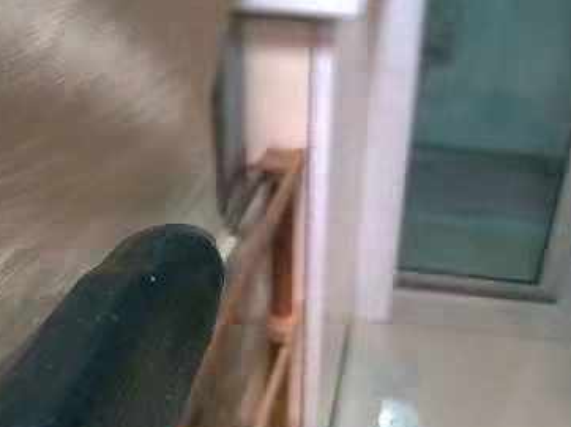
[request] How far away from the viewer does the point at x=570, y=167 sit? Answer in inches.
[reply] ~49.8 inches
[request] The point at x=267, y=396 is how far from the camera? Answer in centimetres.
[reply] ~63.0 centimetres
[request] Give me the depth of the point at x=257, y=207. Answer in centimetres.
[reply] ~52.4 centimetres
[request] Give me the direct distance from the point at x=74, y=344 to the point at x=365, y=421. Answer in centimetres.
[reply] ~106.6 centimetres
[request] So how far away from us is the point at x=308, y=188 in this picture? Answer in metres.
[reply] ~0.617 metres
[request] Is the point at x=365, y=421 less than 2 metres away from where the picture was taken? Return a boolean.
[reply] true
